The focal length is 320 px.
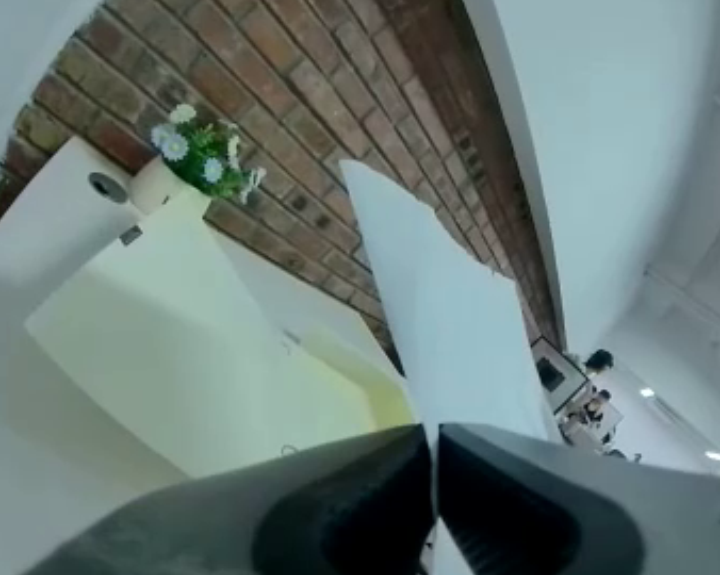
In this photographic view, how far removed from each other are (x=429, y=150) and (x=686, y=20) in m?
1.191

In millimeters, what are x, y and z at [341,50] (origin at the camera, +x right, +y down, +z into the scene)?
(-51, -438, 515)

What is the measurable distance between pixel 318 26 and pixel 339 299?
0.678 meters

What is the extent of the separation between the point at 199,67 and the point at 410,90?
420 mm

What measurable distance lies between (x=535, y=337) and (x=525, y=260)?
109.1 cm

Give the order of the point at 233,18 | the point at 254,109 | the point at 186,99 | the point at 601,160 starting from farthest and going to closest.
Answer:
the point at 601,160 > the point at 254,109 > the point at 186,99 > the point at 233,18

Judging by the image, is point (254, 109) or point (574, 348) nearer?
point (254, 109)

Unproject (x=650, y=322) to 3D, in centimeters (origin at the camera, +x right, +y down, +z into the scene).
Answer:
(341.7, 50.1, 287.6)

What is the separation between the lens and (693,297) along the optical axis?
89.48 inches

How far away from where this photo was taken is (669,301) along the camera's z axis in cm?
262.7

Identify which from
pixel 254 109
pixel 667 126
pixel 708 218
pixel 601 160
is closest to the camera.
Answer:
pixel 254 109

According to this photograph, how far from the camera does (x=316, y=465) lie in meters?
0.081

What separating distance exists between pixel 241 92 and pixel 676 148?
208.8cm

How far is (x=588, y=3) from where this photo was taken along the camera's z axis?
1.458 feet

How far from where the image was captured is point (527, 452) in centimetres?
7.6

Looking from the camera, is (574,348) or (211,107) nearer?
(211,107)

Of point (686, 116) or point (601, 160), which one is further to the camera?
point (686, 116)

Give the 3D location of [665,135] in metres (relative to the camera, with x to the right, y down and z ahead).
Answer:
(1.432, -0.726, 1.000)

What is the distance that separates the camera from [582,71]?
57.6 cm

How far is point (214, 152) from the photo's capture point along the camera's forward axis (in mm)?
463

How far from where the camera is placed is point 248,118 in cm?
53.4

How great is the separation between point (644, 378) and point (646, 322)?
707 mm

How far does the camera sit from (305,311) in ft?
2.285
